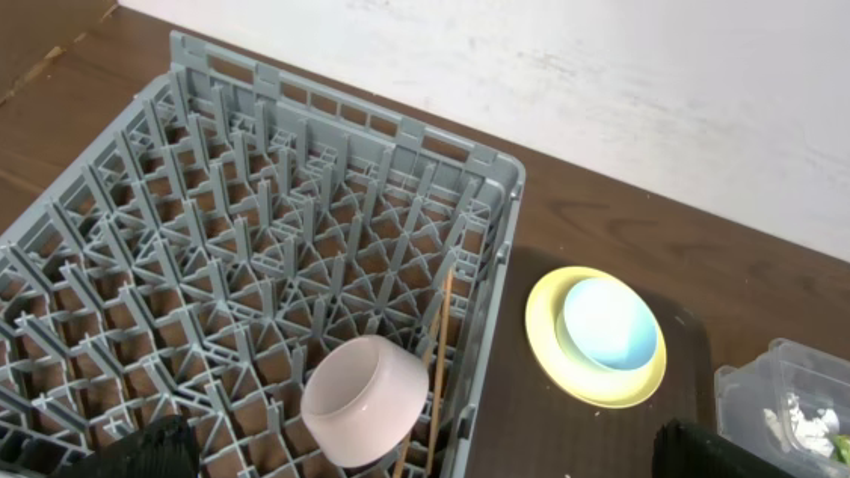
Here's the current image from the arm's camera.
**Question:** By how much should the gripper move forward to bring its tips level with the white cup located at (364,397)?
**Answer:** Approximately 239 millimetres.

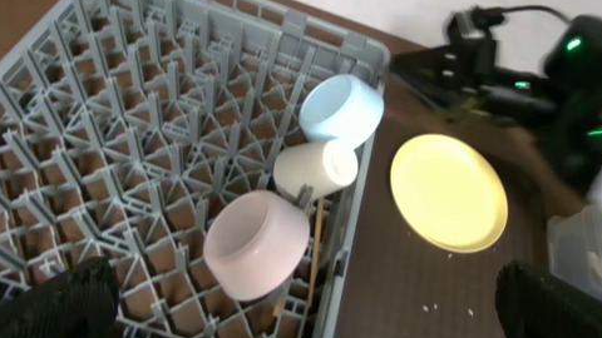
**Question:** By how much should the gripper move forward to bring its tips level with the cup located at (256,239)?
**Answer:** Approximately 241 millimetres.

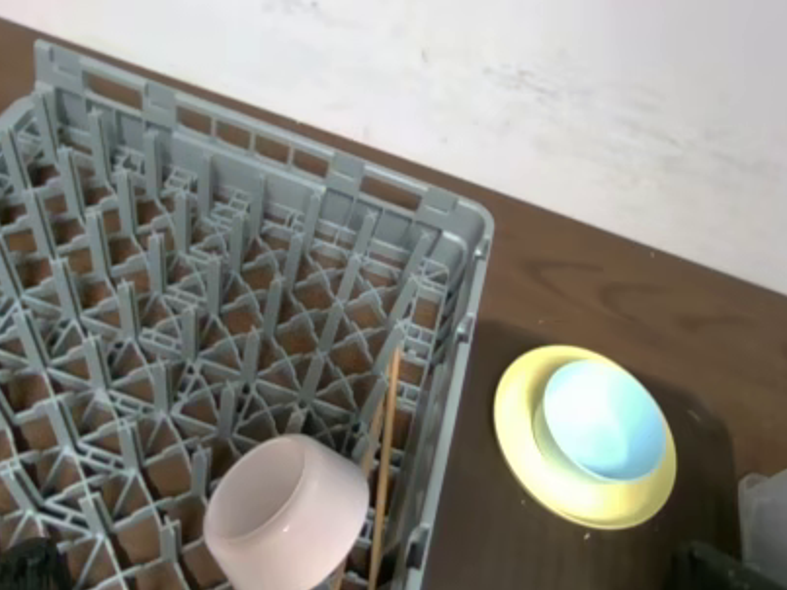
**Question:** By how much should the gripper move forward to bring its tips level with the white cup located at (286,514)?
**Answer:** Approximately 239 millimetres.

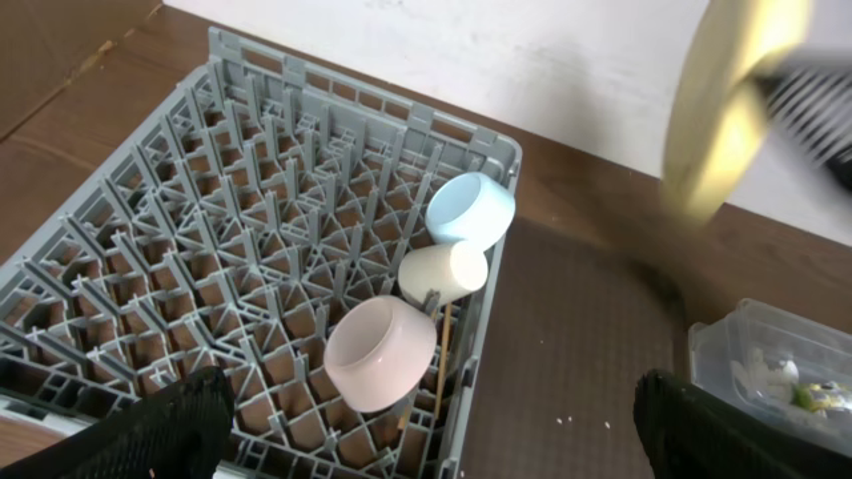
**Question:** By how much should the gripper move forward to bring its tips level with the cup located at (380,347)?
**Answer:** Approximately 241 millimetres.

